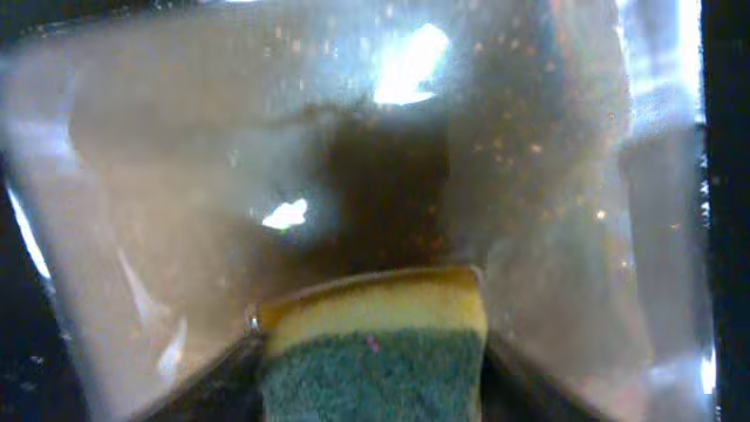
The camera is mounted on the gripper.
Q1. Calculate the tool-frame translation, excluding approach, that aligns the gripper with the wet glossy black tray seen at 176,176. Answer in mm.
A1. 51 to the left / 38 up

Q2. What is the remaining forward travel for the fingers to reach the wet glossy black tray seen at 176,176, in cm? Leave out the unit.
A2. 2.2

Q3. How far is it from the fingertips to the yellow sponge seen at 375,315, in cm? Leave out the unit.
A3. 1.9

